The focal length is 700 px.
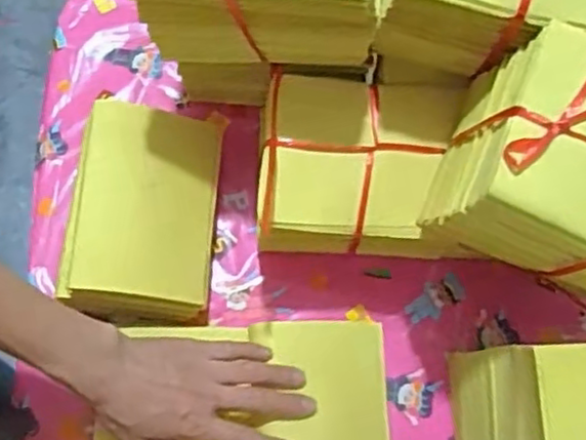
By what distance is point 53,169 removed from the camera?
63.5 cm

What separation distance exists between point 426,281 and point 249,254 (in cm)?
16.3

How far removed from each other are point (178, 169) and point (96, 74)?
15.8 centimetres

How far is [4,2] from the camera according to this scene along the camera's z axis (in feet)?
4.787

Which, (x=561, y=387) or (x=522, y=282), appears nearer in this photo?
(x=561, y=387)

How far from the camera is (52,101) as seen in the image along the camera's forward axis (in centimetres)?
65.4

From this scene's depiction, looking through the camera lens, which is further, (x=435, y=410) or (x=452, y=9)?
(x=435, y=410)

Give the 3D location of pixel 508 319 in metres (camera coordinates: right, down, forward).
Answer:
(0.190, 0.087, 0.636)

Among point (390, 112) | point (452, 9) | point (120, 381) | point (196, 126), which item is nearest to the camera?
point (452, 9)

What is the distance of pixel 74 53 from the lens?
665 millimetres

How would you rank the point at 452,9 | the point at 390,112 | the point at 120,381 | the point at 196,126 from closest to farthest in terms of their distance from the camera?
the point at 452,9, the point at 120,381, the point at 390,112, the point at 196,126

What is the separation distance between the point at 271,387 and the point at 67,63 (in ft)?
1.208

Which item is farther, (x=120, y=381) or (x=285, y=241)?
(x=285, y=241)

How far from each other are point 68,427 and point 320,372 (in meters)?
0.217

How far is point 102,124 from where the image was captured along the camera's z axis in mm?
559

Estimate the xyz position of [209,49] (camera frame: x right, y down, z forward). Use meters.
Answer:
(-0.064, -0.130, 0.522)

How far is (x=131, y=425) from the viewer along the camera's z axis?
1.622 ft

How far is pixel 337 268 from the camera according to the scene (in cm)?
64.3

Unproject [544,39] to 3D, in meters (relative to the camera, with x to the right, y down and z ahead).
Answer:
(0.152, -0.110, 0.426)

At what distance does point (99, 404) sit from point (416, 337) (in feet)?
0.942

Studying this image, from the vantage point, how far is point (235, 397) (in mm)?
521

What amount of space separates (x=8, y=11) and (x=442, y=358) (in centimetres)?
125.3

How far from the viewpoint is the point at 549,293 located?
63.5cm
